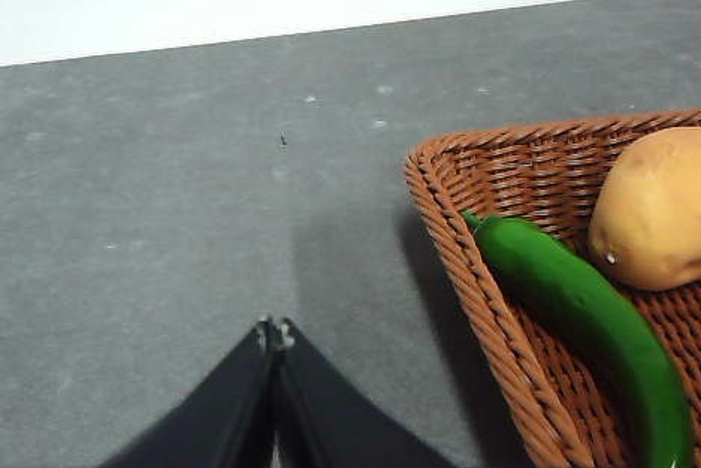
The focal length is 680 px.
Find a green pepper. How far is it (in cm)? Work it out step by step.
Location: (585, 329)
Opposite edges: (509, 217), (692, 465)
Apparent size = √((692 − 509)² + (465 − 217)²) = 308 px
Actual size ≈ 12.6 cm
Distance from the camera = focal length × actual size / apparent size = 680 × 12.6 / 308 = 27.8 cm
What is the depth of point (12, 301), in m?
0.374
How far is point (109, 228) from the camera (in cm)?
43.2
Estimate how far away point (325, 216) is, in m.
0.420
